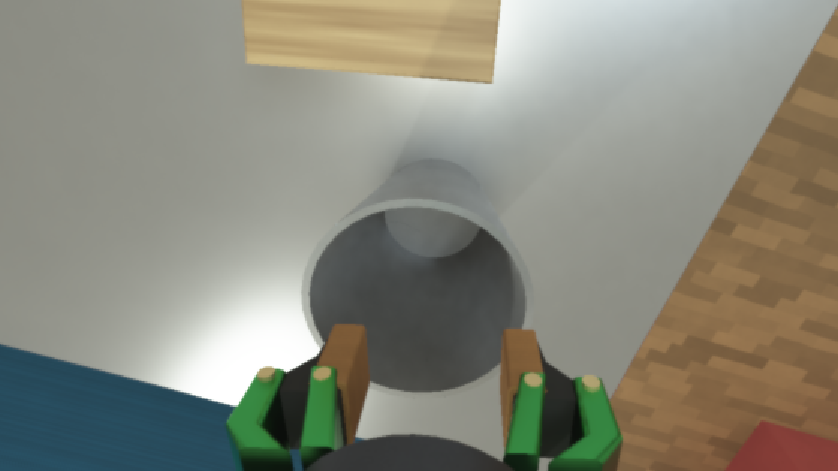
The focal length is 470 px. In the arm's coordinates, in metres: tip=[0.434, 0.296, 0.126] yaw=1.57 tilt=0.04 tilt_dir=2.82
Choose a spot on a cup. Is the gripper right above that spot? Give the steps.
Cup: pixel (421, 281)
Where the gripper would land: (447, 216)
Offset right in the image ≈ -0.013 m
Offset up in the image ≈ -0.028 m
Image right, in the arm's axes = (cos(yaw), sin(yaw)) = (cos(1.57), sin(1.57)) = (0.001, 1.000)
Image up, in the arm's axes = (-sin(yaw), cos(yaw)) = (-1.000, 0.001)
Move = offset right × image right + offset up × image up = -0.013 × (0.001, 1.000) + (-0.028) × (-1.000, 0.001) = (0.028, -0.013) m
New position = tip + move = (0.434, 0.296) + (0.028, -0.013) = (0.462, 0.283) m
Distance to move = √(0.028² + (-0.013)²) = 0.031 m
Lined up (within 0.02 m)? 0.031 ≥ 0.02, so no
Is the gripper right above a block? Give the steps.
Block: pixel (371, 3)
Where the gripper would land: (447, 216)
Offset right in the image ≈ -0.028 m
Offset up in the image ≈ 0.107 m
Image right, in the arm's axes = (cos(yaw), sin(yaw)) = (cos(1.57), sin(1.57)) = (0.001, 1.000)
Image up, in the arm's axes = (-sin(yaw), cos(yaw)) = (-1.000, 0.001)
Move = offset right × image right + offset up × image up = -0.028 × (0.001, 1.000) + 0.107 × (-1.000, 0.001) = (-0.107, -0.028) m
New position = tip + move = (0.434, 0.296) + (-0.107, -0.028) = (0.327, 0.268) m
Distance to move = √((-0.107)² + (-0.028)²) = 0.111 m
Lined up (within 0.02 m)? 0.111 ≥ 0.02, so no
